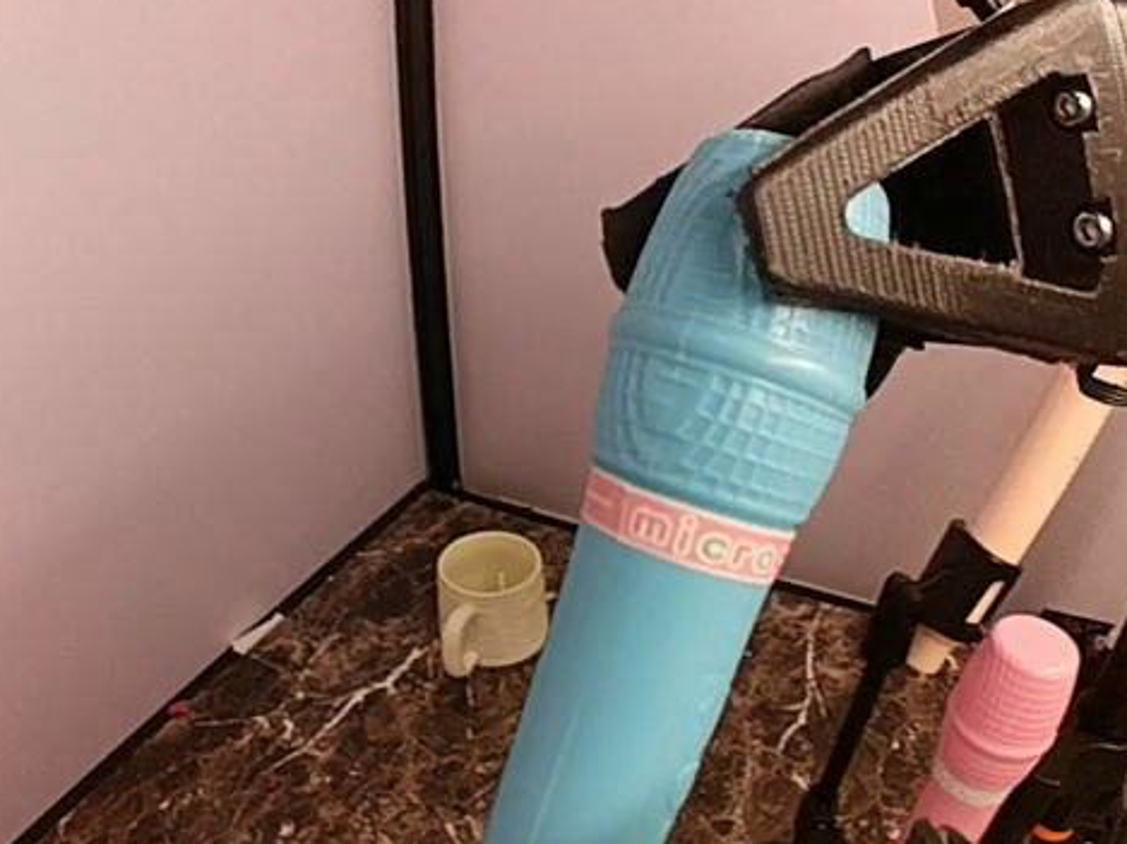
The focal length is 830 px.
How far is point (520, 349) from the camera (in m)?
0.92
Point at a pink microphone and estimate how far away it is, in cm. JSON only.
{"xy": [1012, 698], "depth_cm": 25.3}
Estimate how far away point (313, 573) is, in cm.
85.1
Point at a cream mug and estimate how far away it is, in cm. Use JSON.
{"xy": [493, 616], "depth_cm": 69.0}
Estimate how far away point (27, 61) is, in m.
0.43
